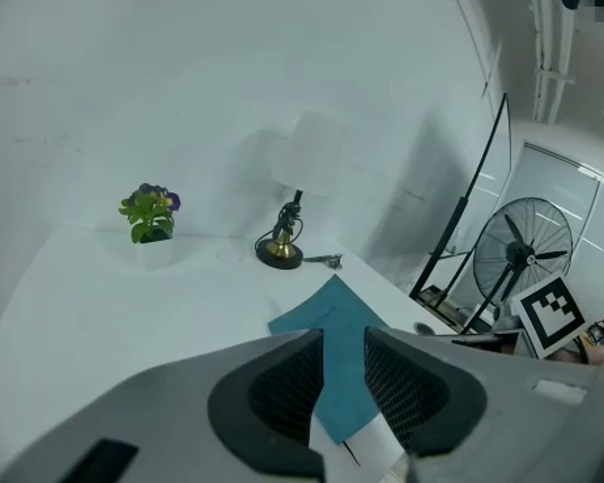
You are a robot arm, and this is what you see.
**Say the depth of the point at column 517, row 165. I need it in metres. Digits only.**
1.389

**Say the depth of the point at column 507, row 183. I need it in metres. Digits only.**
1.503

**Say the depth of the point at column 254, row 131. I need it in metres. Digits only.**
0.465

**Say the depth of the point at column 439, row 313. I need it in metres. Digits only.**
1.788

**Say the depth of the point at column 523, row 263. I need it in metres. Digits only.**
0.748

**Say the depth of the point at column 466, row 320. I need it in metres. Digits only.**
1.832

